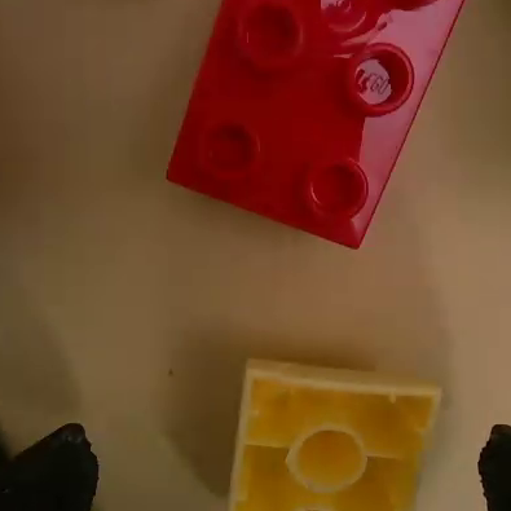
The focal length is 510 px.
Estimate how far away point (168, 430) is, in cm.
10.9
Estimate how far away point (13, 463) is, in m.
0.07
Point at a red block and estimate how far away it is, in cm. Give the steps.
Location: (324, 76)
Edge pixels: (213, 27), (419, 103)
Span in pixels = sqrt((419 - 213)**2 + (103 - 27)**2) = 220 px
Actual span ~ 3.2 cm
Distance = focal length * actual span / span in pixels = 510 * 3.2 / 220 = 7.4 cm
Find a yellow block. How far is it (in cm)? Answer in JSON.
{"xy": [324, 474], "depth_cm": 8.9}
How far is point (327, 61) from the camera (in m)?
0.07
